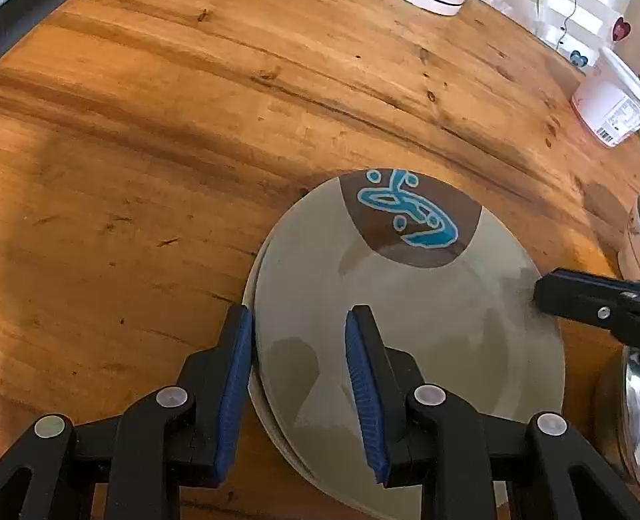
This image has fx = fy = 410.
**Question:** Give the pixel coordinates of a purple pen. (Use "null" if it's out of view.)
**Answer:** null

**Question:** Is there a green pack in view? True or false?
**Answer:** false

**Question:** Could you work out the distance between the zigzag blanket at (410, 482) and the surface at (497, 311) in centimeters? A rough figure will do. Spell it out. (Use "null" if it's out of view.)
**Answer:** null

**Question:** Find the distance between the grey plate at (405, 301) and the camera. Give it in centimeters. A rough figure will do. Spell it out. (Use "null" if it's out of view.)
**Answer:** seventeen centimetres

